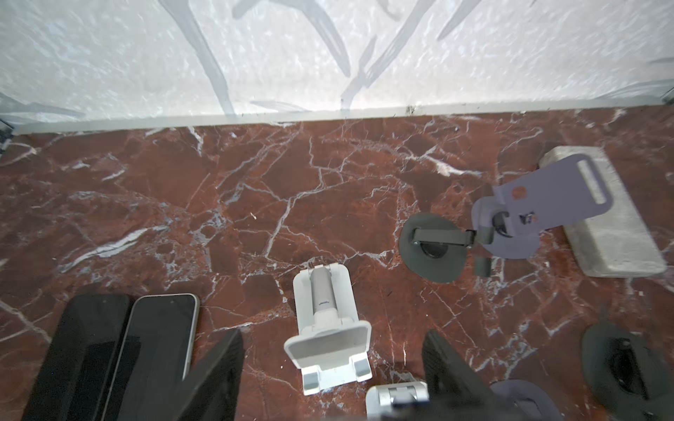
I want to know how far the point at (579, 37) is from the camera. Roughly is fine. 0.34 metres.
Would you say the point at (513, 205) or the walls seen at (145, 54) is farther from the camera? The walls seen at (145, 54).
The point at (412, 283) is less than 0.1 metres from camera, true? Nope.
